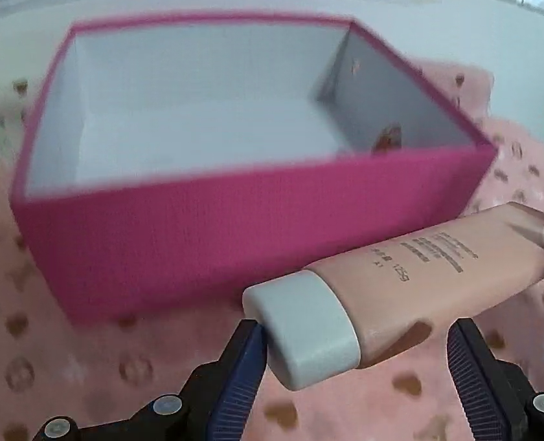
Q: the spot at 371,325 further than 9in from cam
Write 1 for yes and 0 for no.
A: 0
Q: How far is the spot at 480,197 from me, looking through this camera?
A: 35.8cm.
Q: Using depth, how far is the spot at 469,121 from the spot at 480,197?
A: 13.2cm.
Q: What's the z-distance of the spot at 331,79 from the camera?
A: 42.9cm.
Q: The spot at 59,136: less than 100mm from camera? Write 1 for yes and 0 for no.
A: 0
